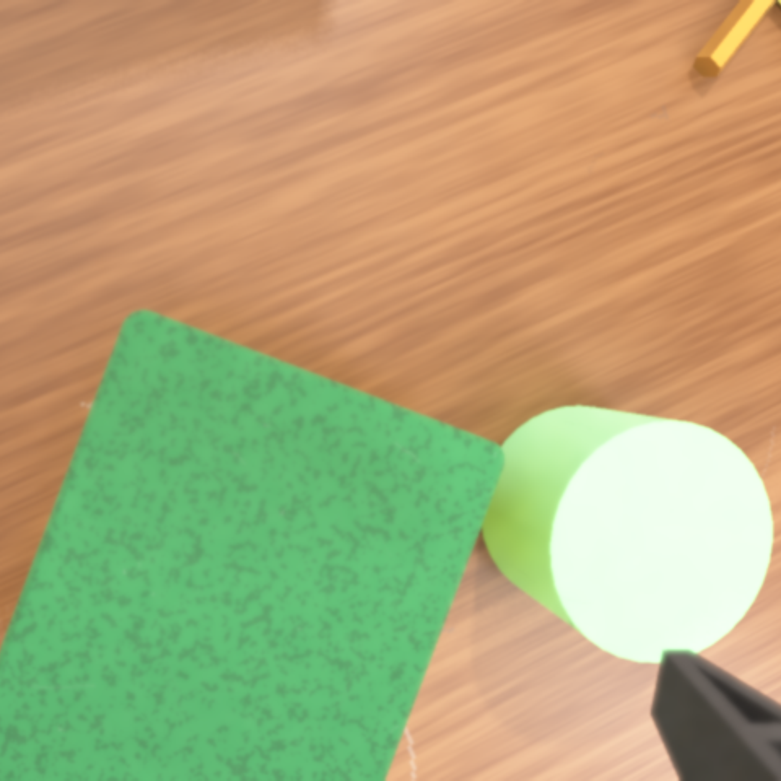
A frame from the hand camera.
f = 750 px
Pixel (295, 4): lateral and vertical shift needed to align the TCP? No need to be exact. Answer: Right by 0.01 metres, up by 0.08 metres
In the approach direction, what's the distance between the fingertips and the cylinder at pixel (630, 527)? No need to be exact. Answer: ~0.03 metres
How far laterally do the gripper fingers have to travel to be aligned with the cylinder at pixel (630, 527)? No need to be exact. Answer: Right by 0.06 metres
